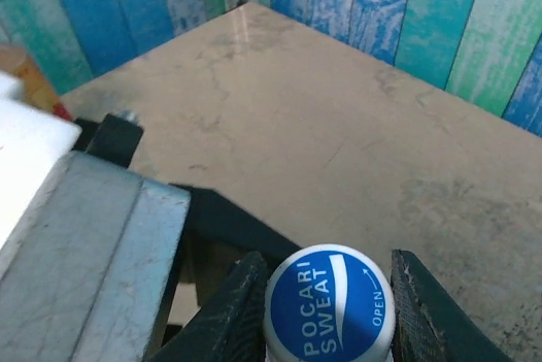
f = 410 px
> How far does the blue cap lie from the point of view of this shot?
8.1 centimeters
